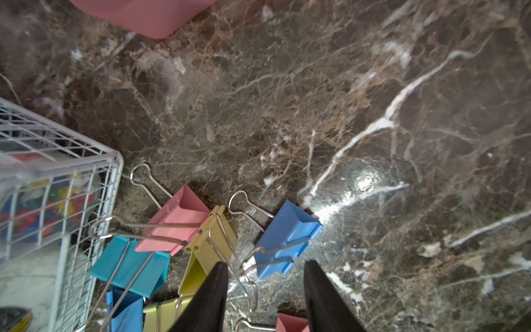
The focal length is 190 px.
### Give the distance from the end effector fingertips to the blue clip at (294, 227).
about 3.8 cm

